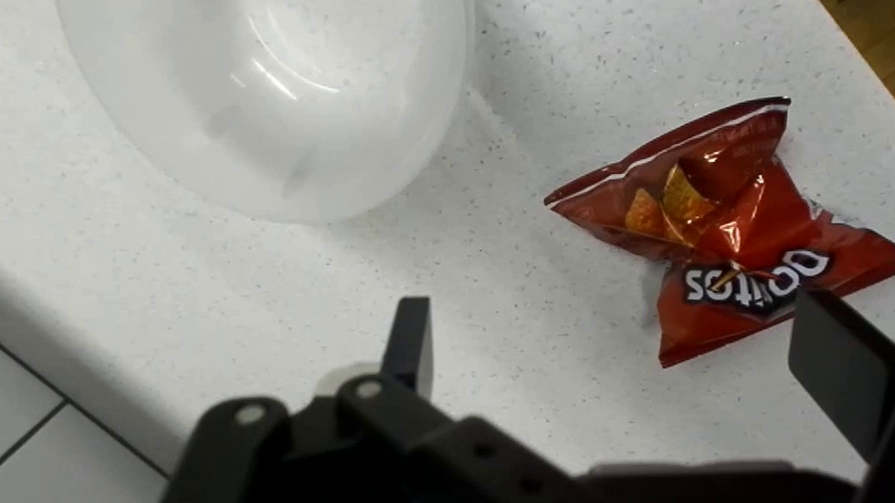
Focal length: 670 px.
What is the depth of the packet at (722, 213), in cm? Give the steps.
Physical size ≈ 11.1 cm
Edges: (685, 124), (770, 326)
Apparent size = √((770 - 685)² + (326 - 124)²) = 219 px
Distance = focal length · physical size / apparent size = 670 · 11.1 / 219 = 34.0 cm
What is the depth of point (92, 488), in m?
0.568
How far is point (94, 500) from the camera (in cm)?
56.5
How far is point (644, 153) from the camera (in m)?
0.351
